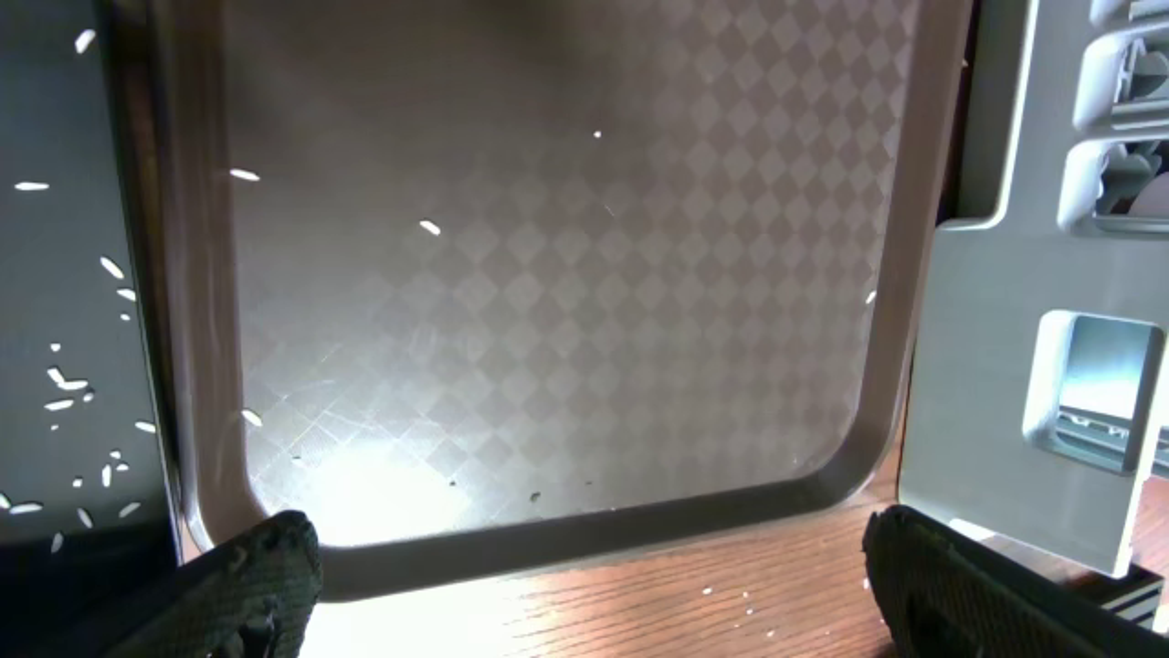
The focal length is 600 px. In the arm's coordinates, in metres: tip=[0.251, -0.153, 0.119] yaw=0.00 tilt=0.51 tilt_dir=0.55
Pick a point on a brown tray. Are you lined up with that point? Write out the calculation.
Brown tray: pixel (581, 377)
Going straight down, the gripper lands at: (431, 360)
Error right in the picture: about 0.057 m
Error up in the picture: about -0.012 m
Picture right, in the arm's axes = (cos(yaw), sin(yaw)) = (cos(0.00), sin(0.00)) = (1.000, 0.000)
Picture up, in the arm's axes = (-sin(yaw), cos(yaw)) = (0.000, 1.000)
Move = error right * picture right + error up * picture up = 0.057 * (1.000, 0.000) + (-0.012) * (0.000, 1.000) = (0.057, -0.012) m
New position = tip + move = (0.251, -0.153) + (0.057, -0.012) = (0.308, -0.165) m
Distance to move = sqrt(0.057^2 + (-0.012)^2) = 0.058 m
Lined up (within 0.02 m)? 0.058 >= 0.02, so no
